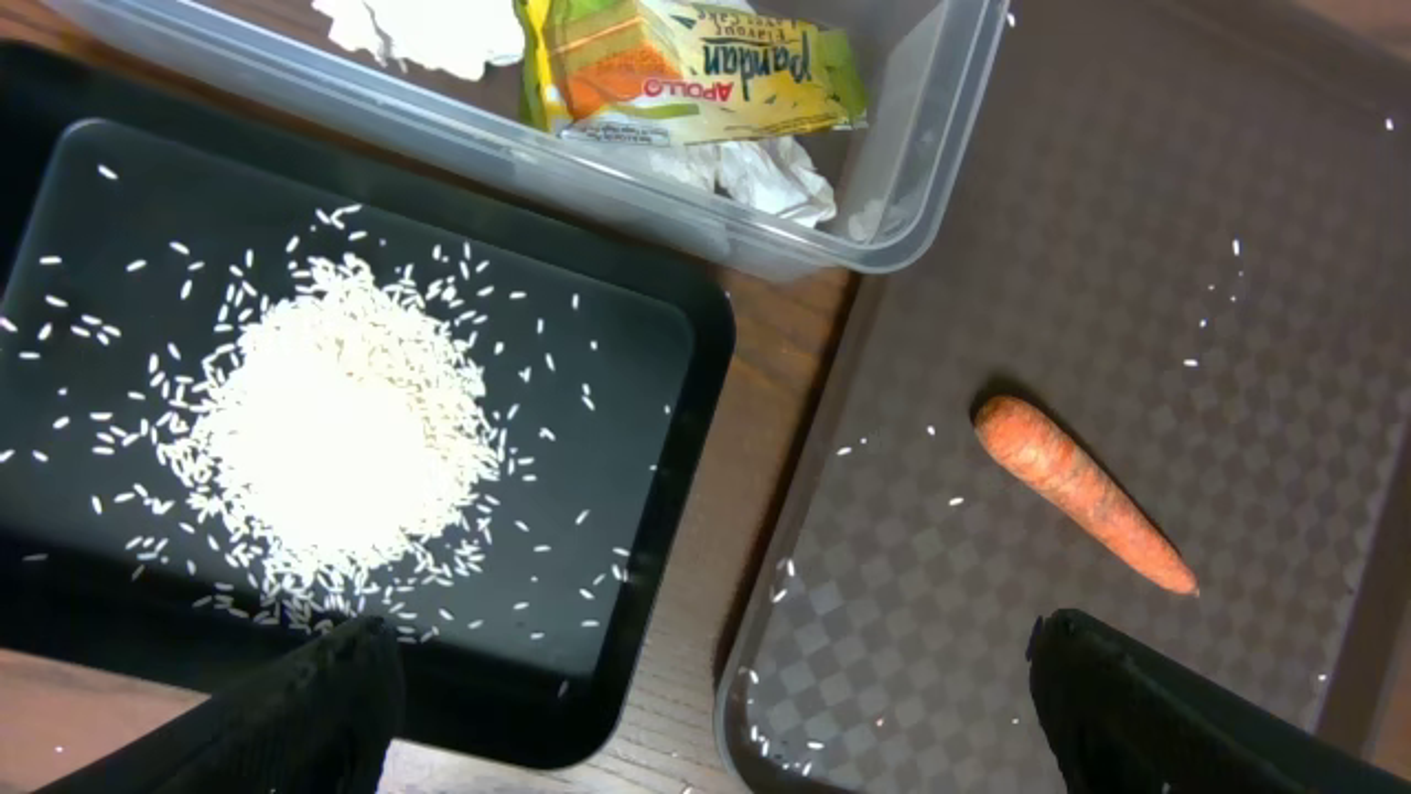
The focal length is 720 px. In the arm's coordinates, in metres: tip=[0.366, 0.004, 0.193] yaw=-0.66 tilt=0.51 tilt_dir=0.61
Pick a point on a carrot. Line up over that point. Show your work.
Carrot: pixel (1026, 442)
Where the gripper would land: (629, 493)
Gap right in the image ~ 0.165 m
Gap up in the image ~ 0.022 m
Image right, in the arm's axes = (cos(yaw), sin(yaw)) = (cos(-0.66), sin(-0.66)) = (0.790, -0.613)
Image up, in the arm's axes = (-sin(yaw), cos(yaw)) = (0.613, 0.790)
Move = gap right * image right + gap up * image up = 0.165 * (0.790, -0.613) + 0.022 * (0.613, 0.790) = (0.144, -0.084) m
Target = tip + move = (0.366, 0.004) + (0.144, -0.084) = (0.510, -0.080) m
Length of the move = sqrt(0.144**2 + (-0.084)**2) = 0.167 m
Lined up already (within 0.02 m)? 0.167 >= 0.02, so no
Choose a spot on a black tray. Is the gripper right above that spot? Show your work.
Black tray: pixel (223, 186)
Where the gripper would land: (629, 493)
Gap right in the image ~ -0.156 m
Gap up in the image ~ 0.117 m
Image right, in the arm's axes = (cos(yaw), sin(yaw)) = (cos(-0.66), sin(-0.66)) = (0.790, -0.613)
Image up, in the arm's axes = (-sin(yaw), cos(yaw)) = (0.613, 0.790)
Move = gap right * image right + gap up * image up = -0.156 * (0.790, -0.613) + 0.117 * (0.613, 0.790) = (-0.052, 0.188) m
Target = tip + move = (0.366, 0.004) + (-0.052, 0.188) = (0.314, 0.192) m
Length of the move = sqrt((-0.052)**2 + 0.188**2) = 0.195 m
Lined up (within 0.02 m)? 0.195 >= 0.02, so no
